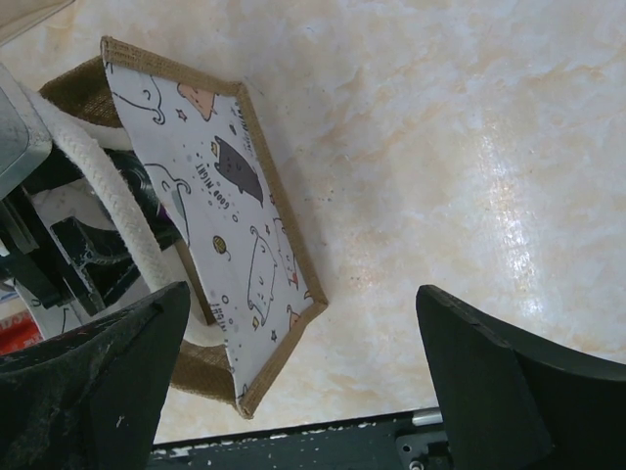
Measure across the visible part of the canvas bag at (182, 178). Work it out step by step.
Physical size ≈ 21.5 cm
Edge pixels: (122, 42), (273, 379)
Size in pixels = √((273 − 122)² + (379 − 42)²) = 369 px
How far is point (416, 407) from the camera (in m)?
0.365
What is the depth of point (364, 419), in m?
0.381
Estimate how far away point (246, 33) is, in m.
0.327
